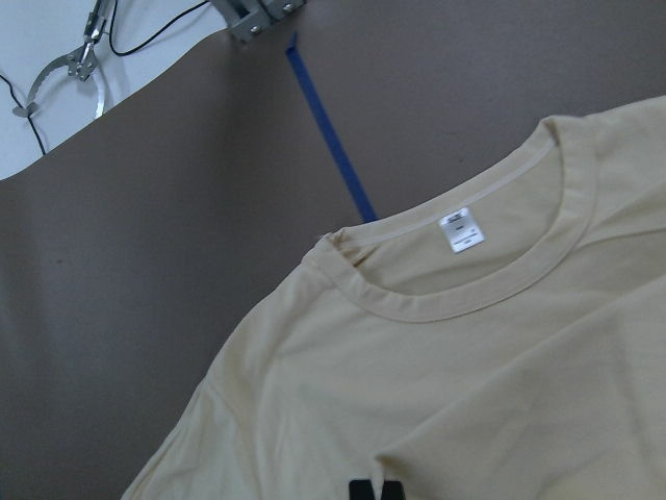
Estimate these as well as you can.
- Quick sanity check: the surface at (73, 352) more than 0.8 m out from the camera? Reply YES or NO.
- NO
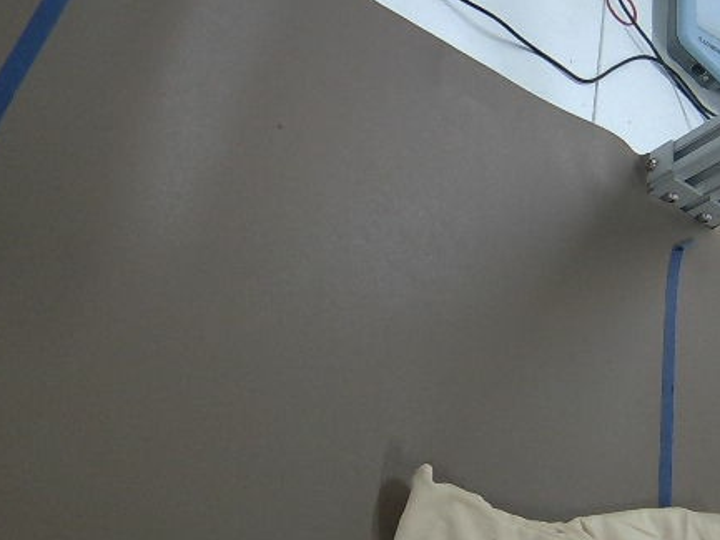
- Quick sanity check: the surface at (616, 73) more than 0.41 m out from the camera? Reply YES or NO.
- YES
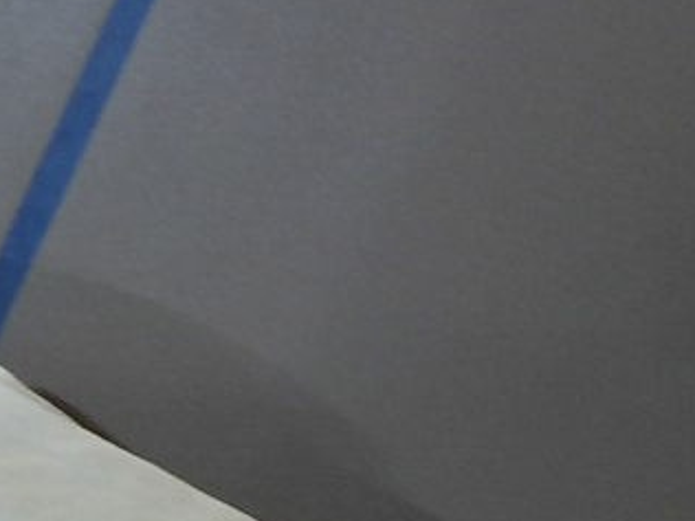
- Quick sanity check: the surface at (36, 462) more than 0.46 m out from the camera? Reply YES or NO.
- NO
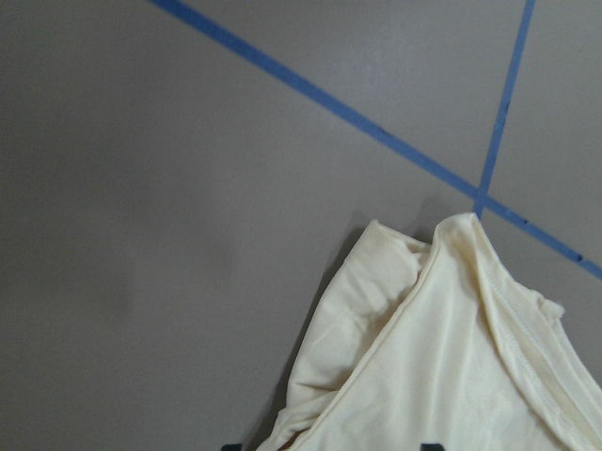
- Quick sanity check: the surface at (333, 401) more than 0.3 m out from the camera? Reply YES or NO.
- NO
